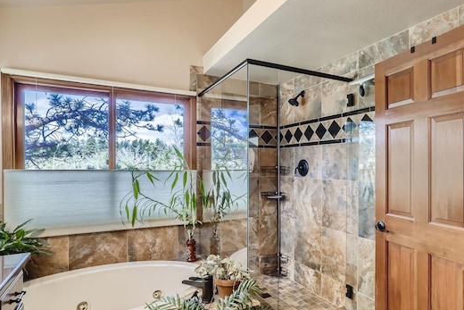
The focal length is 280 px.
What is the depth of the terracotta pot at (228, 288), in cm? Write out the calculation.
Edges: (214, 283), (240, 283)
Physical span: about 17.8 cm
Apparent span = 240 - 214 = 26 px
Depth = focal length * physical span / apparent span = 280 * 17.8 / 26 = 191.7 cm
